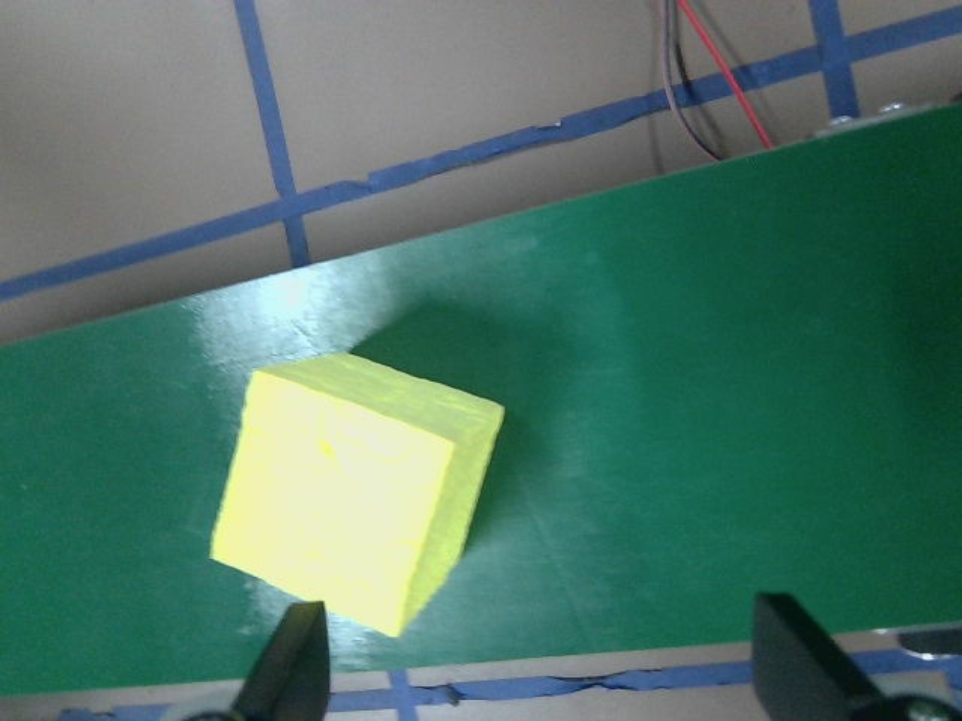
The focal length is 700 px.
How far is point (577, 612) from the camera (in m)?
0.235
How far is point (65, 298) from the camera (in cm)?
36.4
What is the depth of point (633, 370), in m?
0.226
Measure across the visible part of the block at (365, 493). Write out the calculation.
True size ≈ 8.0 cm
Opposite edges: (235, 450), (469, 528)
Apparent size = √((469 − 235)² + (528 − 450)²) = 247 px
